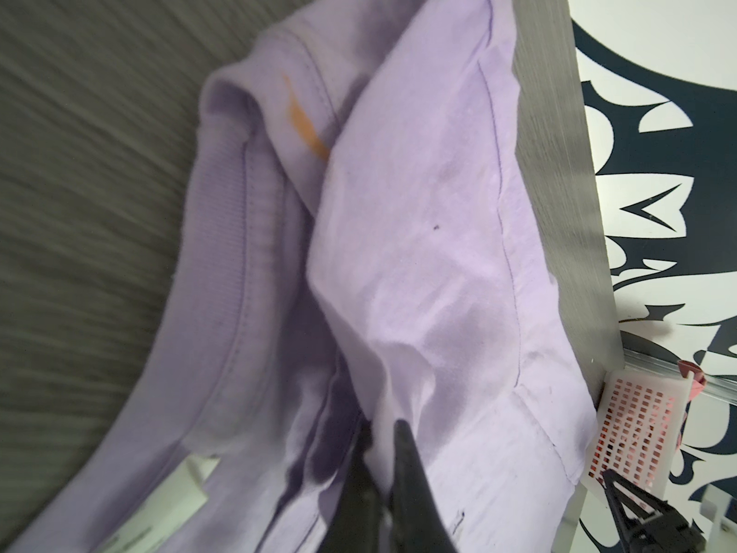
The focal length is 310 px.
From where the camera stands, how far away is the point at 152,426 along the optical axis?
0.267ft

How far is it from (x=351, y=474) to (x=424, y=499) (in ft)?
0.056

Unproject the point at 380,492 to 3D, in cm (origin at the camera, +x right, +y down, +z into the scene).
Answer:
(0.3, 4.3, 6.8)

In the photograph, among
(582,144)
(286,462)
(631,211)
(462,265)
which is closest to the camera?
(286,462)

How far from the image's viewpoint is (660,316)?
54.2 centimetres

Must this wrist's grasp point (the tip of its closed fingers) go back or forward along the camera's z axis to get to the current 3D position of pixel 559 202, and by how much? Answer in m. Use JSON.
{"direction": "forward", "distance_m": 0.145}

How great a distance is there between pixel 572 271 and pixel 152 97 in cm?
34.3

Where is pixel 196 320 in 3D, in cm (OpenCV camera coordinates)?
(-4.4, 1.0, 8.2)

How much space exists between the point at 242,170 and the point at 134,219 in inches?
1.03

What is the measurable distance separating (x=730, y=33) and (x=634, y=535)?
1.579 feet

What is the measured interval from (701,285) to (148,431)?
2.069ft

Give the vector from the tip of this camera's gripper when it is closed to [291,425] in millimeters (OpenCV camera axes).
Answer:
(-29, -1, 11)

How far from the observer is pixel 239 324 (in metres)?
0.087

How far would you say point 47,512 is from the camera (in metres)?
0.073

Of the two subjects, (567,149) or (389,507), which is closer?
(389,507)

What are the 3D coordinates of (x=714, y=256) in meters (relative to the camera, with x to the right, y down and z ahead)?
(0.431, -0.023, 0.364)

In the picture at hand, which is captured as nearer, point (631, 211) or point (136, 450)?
point (136, 450)

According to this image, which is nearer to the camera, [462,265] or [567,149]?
[462,265]

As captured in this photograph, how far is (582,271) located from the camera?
0.325m

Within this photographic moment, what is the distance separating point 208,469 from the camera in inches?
3.62

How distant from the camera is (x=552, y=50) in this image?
182 mm

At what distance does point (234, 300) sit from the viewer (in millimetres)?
85

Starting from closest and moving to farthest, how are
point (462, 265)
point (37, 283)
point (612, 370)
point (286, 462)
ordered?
1. point (37, 283)
2. point (286, 462)
3. point (462, 265)
4. point (612, 370)

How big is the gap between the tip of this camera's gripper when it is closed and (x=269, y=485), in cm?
4.2

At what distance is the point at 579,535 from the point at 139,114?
40.01 inches

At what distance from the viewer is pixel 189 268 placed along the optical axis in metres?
0.078

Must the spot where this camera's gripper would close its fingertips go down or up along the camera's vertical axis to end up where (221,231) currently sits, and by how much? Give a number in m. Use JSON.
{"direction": "up", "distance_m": 0.059}
